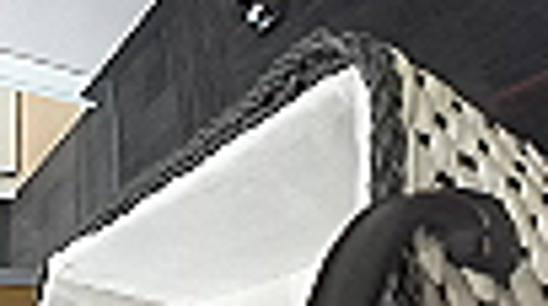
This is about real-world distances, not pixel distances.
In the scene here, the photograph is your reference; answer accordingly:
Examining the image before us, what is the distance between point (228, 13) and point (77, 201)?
1.31 m

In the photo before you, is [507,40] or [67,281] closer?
[67,281]

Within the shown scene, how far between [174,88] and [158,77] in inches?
6.19

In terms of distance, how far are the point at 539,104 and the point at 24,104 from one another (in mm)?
3034

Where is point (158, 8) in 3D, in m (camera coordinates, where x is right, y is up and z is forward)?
(-0.464, 0.580, 1.869)

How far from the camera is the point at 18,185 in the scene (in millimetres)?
3059

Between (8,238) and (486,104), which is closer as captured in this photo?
(486,104)

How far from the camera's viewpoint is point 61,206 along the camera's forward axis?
8.129 ft

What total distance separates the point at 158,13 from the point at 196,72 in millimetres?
365

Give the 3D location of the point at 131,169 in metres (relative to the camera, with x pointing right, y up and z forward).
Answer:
(-0.616, -0.069, 1.970)

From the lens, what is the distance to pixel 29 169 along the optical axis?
2.95 m

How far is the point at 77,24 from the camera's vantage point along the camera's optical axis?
1841 mm

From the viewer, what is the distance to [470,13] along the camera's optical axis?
1.03 meters

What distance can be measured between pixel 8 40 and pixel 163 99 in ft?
2.24

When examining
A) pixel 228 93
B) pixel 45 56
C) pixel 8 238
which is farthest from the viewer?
pixel 8 238

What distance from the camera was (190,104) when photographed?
67.78 inches

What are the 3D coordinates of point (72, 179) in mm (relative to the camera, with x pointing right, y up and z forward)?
(-1097, -144, 2439)

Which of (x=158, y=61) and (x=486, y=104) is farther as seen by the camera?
(x=158, y=61)

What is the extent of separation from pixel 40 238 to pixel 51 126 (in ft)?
2.25

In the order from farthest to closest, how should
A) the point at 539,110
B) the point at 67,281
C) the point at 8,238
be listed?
the point at 8,238
the point at 539,110
the point at 67,281

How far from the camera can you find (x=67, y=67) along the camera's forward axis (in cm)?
202.7

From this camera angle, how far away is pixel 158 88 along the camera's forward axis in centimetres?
191.4

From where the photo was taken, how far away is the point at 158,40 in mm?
1978
